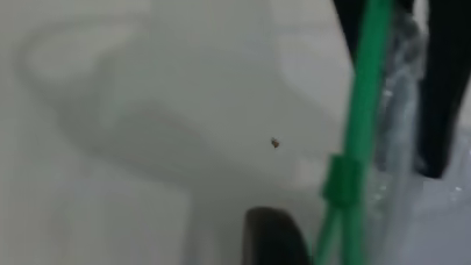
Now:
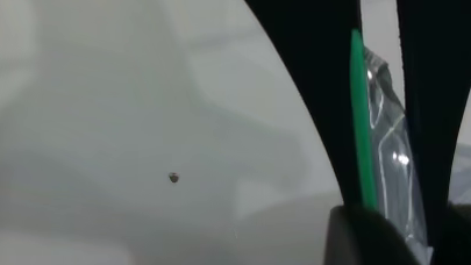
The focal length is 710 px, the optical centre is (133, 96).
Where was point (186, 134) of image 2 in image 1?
[289, 110]
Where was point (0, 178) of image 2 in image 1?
[122, 128]
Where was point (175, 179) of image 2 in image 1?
[276, 144]
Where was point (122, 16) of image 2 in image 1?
[240, 1]
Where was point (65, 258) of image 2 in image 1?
[173, 203]
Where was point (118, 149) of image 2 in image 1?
[226, 116]
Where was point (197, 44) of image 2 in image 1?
[306, 32]
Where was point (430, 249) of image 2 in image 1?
on the gripper
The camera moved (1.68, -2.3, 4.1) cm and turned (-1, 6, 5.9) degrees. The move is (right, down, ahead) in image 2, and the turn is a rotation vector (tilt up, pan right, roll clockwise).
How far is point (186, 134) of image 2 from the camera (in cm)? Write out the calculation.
Match in image 1: (289, 110)
Lens distortion: small
Corrected for the turn = (289, 110) rotated by (1, -6, -5.9) degrees = (213, 85)
Disparity in y = 85 − 134 = -49 px
Pixels from centre = 85 − 96 = -11 px
Depth = (focal length × move down − pixels from centre × move ahead) / disparity = (710 × (-2.3) − (-11) × 4.1) / (-49) = (-1633 − (-45.1)) / (-49) = -1587.9 / (-49) = 32.4 cm
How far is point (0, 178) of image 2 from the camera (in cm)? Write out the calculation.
Match in image 1: (122, 128)
Lens distortion: small
Corrected for the turn = (122, 128) rotated by (1, -6, -5.9) degrees = (50, 121)
Disparity in y = 121 − 178 = -57 px
Pixels from centre = 121 − 96 = 25 px
Depth = (focal length × move down − pixels from centre × move ahead) / disparity = (710 × (-2.3) − 25 × 4.1) / (-57) = (-1633 − 102.5) / (-57) = -1735.5 / (-57) = 30.4 cm
